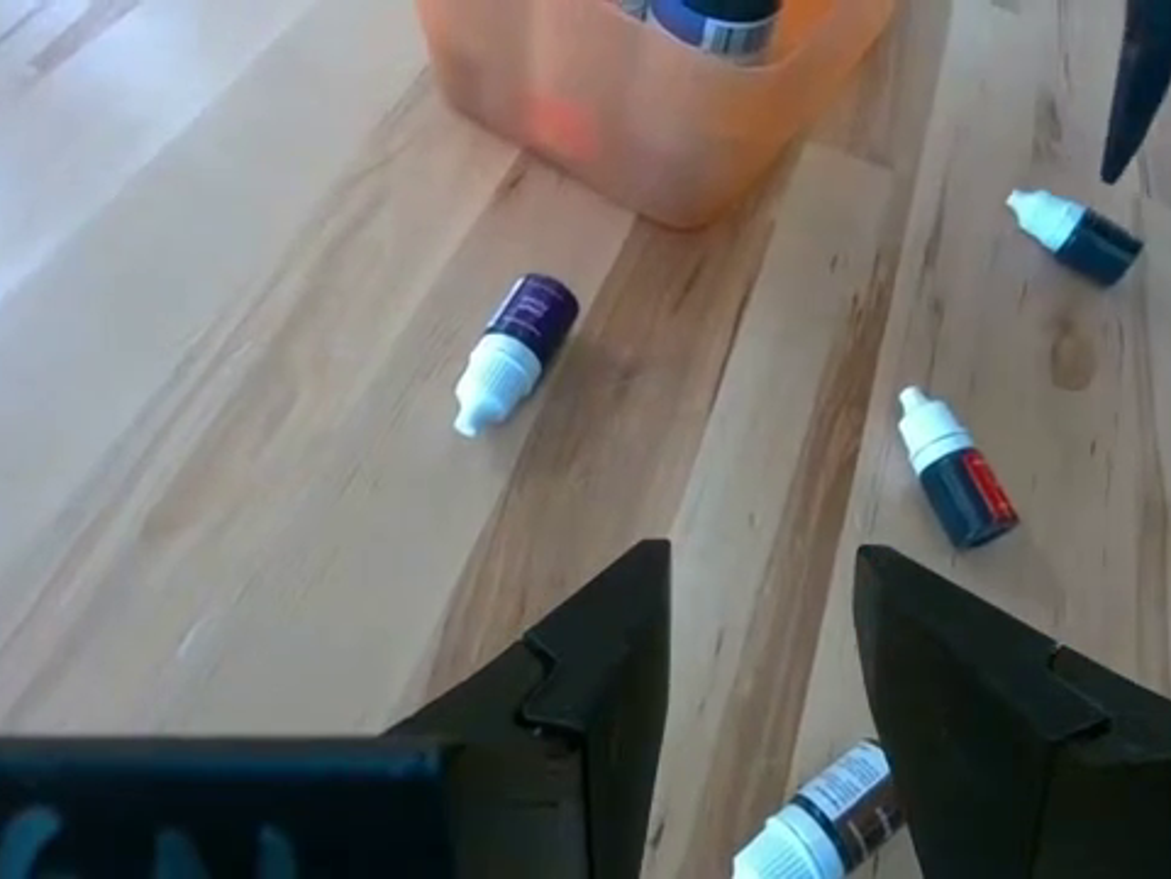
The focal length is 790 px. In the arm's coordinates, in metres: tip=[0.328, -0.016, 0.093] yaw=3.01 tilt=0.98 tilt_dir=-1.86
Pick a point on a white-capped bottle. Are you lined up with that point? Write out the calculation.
White-capped bottle: pixel (811, 819)
Going straight down, the gripper lands at: (662, 748)
Gap right in the picture ≈ 0.030 m
Gap up in the picture ≈ -0.016 m
Picture right, in the arm's axes = (cos(yaw), sin(yaw)) = (cos(3.01), sin(3.01)) = (-0.991, 0.131)
Picture up, in the arm's axes = (-sin(yaw), cos(yaw)) = (-0.131, -0.991)
Move = gap right · picture right + gap up · picture up = 0.030 · (-0.991, 0.131) + (-0.016) · (-0.131, -0.991) = (-0.028, 0.020) m
New position = tip + move = (0.328, -0.016) + (-0.028, 0.020) = (0.300, 0.004) m
Distance to move = √((-0.028)² + 0.020²) = 0.034 m
Lined up (within 0.02 m)? 0.034 ≥ 0.02, so no
